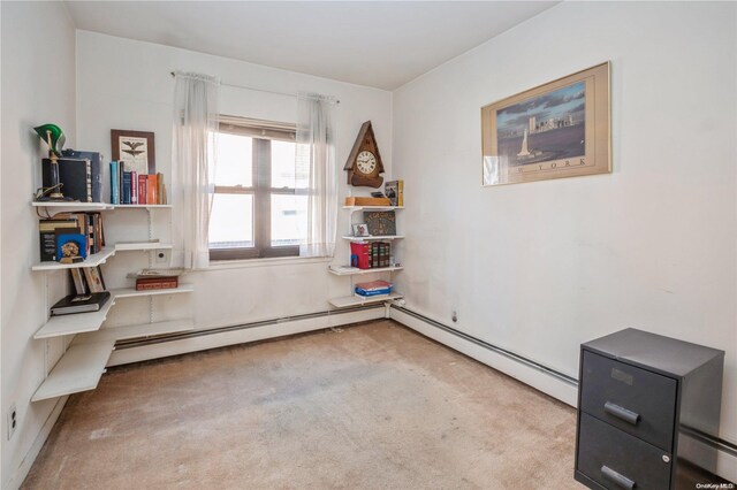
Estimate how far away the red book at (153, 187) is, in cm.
290.2
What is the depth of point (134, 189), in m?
2.82
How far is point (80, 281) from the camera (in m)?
2.62
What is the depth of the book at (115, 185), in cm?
275.4
